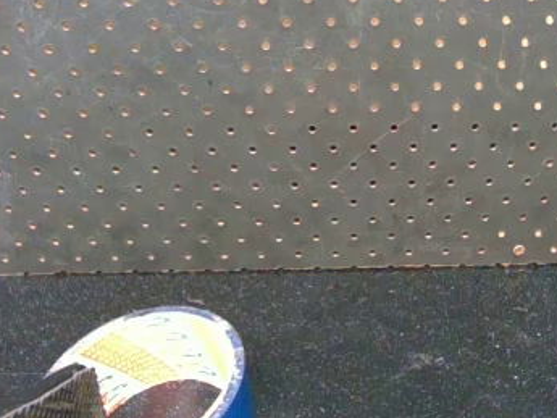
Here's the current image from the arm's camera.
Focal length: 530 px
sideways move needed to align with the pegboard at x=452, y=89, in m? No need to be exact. 0.06 m right
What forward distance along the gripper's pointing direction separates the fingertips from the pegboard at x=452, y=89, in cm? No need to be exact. 25 cm
